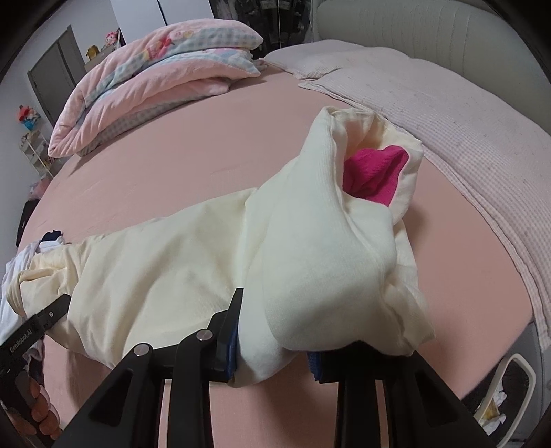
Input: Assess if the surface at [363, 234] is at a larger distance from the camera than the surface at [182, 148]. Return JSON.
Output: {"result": false}
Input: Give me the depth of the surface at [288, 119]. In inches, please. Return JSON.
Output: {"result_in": 13.4}
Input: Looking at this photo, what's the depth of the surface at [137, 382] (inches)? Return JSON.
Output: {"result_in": 1.7}
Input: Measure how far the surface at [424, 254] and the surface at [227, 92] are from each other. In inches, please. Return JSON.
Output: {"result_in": 26.6}
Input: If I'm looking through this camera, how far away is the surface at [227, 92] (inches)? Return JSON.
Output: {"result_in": 21.3}
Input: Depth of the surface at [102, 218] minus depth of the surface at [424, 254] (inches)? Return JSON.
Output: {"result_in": 5.4}
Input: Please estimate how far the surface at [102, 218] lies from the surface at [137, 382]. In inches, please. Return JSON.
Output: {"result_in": 15.2}
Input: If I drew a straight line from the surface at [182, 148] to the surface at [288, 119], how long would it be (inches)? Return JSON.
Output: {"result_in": 8.4}
